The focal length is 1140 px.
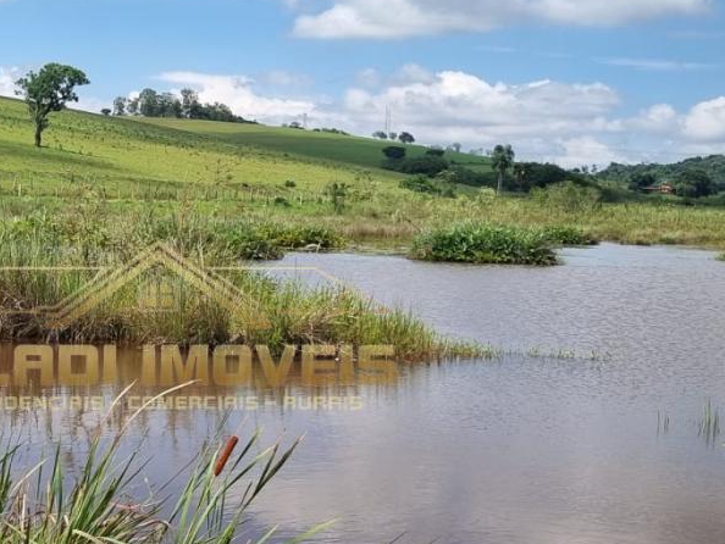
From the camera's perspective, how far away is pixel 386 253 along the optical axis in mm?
32814

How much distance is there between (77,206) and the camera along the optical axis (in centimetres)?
1702

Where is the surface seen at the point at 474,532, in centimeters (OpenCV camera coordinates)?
(65, 155, 691)

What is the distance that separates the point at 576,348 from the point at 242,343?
4.61 metres

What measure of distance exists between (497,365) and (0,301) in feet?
19.5

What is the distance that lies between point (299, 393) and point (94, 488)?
753 centimetres

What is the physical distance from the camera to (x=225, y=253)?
15.1 metres

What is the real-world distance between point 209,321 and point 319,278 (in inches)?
341

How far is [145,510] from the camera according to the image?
16.7ft

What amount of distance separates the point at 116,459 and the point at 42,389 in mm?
2770

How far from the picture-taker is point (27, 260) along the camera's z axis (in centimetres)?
1348

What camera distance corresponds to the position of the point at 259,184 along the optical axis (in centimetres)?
6723

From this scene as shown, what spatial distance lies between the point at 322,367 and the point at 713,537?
250 inches

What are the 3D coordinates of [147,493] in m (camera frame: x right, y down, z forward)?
(-1.34, 1.39, 6.99)

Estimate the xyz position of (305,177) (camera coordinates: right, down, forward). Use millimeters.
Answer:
(-3971, -6409, 78575)

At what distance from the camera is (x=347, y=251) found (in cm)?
3289

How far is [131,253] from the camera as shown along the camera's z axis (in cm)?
1405

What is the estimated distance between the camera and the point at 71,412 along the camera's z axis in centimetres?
937
